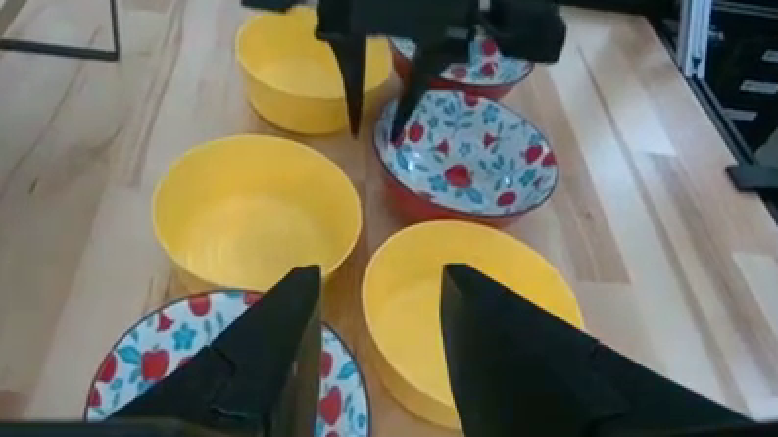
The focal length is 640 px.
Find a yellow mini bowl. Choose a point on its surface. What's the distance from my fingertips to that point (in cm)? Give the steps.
Where the fingertips would meet: at (388, 297), depth: about 11.0 cm
Yellow mini bowl: at (257, 200), depth: about 42.1 cm
Ahead = object depth - fingertip depth = 42.1 - 11.0 = 31.1 cm
Right of the fingertips: about -5.8 cm
Down from the fingertips: about -0.9 cm
Total distance = sqrt(ahead^2 + right^2 + down^2) = sqrt(31.1^2 + (-5.8)^2 + (-0.9)^2) = 31.6 cm
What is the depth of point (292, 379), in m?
0.07
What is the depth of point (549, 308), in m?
0.36
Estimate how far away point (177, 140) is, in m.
0.46
